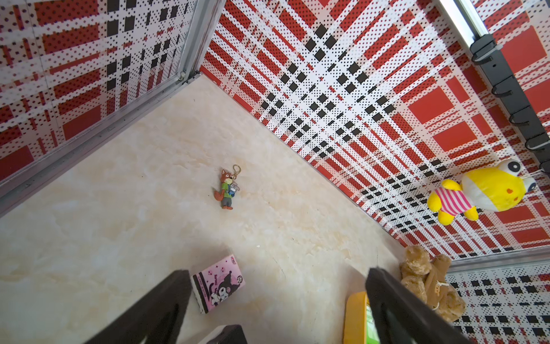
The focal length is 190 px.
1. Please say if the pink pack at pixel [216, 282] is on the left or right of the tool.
left
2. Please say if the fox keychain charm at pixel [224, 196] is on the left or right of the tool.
left
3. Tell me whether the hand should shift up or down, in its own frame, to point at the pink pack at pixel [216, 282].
down
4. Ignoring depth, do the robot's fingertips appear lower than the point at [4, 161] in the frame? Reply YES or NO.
YES
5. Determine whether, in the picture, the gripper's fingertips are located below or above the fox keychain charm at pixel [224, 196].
below
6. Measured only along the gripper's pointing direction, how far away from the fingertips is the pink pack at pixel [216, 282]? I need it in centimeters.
roughly 13.5 cm
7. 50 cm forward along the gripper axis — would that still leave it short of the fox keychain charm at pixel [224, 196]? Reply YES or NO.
NO
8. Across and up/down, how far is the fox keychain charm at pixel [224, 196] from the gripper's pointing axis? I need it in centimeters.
left by 10.8 cm / down by 13.5 cm
